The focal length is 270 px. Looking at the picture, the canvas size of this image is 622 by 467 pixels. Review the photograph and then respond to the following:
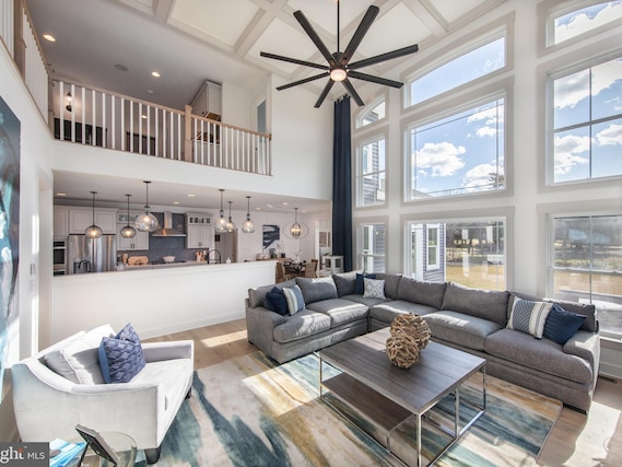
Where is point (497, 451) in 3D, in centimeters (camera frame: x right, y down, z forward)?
(144, 167, 201)

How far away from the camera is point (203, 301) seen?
4.97 metres

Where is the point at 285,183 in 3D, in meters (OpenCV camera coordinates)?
(-0.52, -1.09, 5.85)

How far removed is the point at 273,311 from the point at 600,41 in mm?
5349

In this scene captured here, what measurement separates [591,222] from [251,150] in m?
5.66

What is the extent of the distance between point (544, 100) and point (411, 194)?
7.75 feet

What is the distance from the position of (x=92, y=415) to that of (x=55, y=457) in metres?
0.61

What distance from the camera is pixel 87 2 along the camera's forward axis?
166 inches

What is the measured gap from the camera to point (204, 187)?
4811 millimetres

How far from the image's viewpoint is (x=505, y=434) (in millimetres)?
2162

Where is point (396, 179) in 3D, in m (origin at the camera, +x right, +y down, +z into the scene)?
(1.76, -1.10, 5.46)

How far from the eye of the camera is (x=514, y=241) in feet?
12.5

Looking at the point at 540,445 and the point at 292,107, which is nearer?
the point at 540,445

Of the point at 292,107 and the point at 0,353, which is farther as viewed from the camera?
the point at 292,107

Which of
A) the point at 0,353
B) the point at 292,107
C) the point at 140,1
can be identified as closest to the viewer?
the point at 0,353

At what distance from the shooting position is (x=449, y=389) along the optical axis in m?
2.06

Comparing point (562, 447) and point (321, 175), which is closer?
point (562, 447)

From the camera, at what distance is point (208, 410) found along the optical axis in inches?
102

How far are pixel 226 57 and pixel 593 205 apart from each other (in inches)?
251

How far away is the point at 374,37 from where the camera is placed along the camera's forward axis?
15.2 ft

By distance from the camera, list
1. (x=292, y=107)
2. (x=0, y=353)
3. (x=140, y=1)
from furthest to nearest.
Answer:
1. (x=292, y=107)
2. (x=140, y=1)
3. (x=0, y=353)

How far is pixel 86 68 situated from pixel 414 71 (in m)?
6.77

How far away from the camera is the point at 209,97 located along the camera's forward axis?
6406mm
